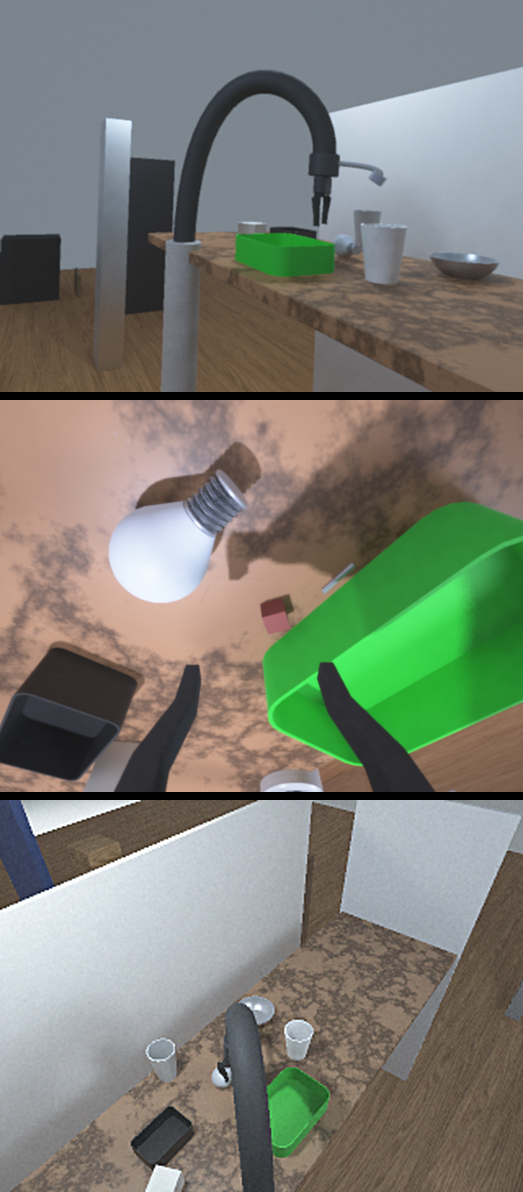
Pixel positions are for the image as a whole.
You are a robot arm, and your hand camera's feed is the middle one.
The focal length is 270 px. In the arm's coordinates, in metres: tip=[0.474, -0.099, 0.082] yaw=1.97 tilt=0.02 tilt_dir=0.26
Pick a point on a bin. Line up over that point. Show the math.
Bin: at (444, 641)
Going straight down, the gripper lands at: (252, 591)
Error right in the image ≈ 0.172 m
Error up in the image ≈ -0.054 m
Image right, in the arm's axes = (cos(yaw), sin(yaw)) = (cos(1.97), sin(1.97)) = (-0.389, 0.921)
Image up, in the arm's axes = (-sin(yaw), cos(yaw)) = (-0.921, -0.389)
Move = error right × image right + error up × image up = 0.172 × (-0.389, 0.921) + (-0.054) × (-0.921, -0.389) = (-0.017, 0.179) m
Target = tip + move = (0.474, -0.099) + (-0.017, 0.179) = (0.457, 0.080) m
Length of the move = √((-0.017)² + 0.179²) = 0.180 m
Lined up before moving (within 0.02 m)? 0.180 ≥ 0.02, so no
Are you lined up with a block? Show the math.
Block: at (110, 767)
Going straight down, the gripper lands at: (252, 591)
Error right in the image ≈ -0.165 m
Error up in the image ≈ -0.218 m
Image right, in the arm's axes = (cos(yaw), sin(yaw)) = (cos(1.97), sin(1.97)) = (-0.389, 0.921)
Image up, in the arm's axes = (-sin(yaw), cos(yaw)) = (-0.921, -0.389)
Move = error right × image right + error up × image up = -0.165 × (-0.389, 0.921) + (-0.218) × (-0.921, -0.389) = (0.265, -0.067) m
Target = tip + move = (0.474, -0.099) + (0.265, -0.067) = (0.739, -0.166) m
Length of the move = √(0.265² + (-0.067)²) = 0.273 m
Lined up (within 0.02 m)? 0.273 ≥ 0.02, so no
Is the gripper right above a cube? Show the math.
Cube: at (275, 616)
Going straight down, the gripper lands at: (252, 591)
Error right in the image ≈ 0.017 m
Error up in the image ≈ -0.011 m
Image right, in the arm's axes = (cos(yaw), sin(yaw)) = (cos(1.97), sin(1.97)) = (-0.389, 0.921)
Image up, in the arm's axes = (-sin(yaw), cos(yaw)) = (-0.921, -0.389)
Move = error right × image right + error up × image up = 0.017 × (-0.389, 0.921) + (-0.011) × (-0.921, -0.389) = (0.004, 0.020) m
Target = tip + move = (0.474, -0.099) + (0.004, 0.020) = (0.478, -0.079) m
Length of the move = √(0.004² + 0.020²) = 0.02040 m
Lined up (within 0.02 m)? 0.02040 ≥ 0.02, so no
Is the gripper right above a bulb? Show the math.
Bulb: at (172, 541)
Going straight down, the gripper lands at: (252, 591)
Error right in the image ≈ -0.044 m
Error up in the image ≈ 0.065 m
Image right, in the arm's axes = (cos(yaw), sin(yaw)) = (cos(1.97), sin(1.97)) = (-0.389, 0.921)
Image up, in the arm's axes = (-sin(yaw), cos(yaw)) = (-0.921, -0.389)
Move = error right × image right + error up × image up = -0.044 × (-0.389, 0.921) + 0.065 × (-0.921, -0.389) = (-0.043, -0.066) m
Target = tip + move = (0.474, -0.099) + (-0.043, -0.066) = (0.431, -0.165) m
Length of the move = √((-0.043)² + (-0.066)²) = 0.079 m
Lined up (within 0.02 m)? 0.079 ≥ 0.02, so no
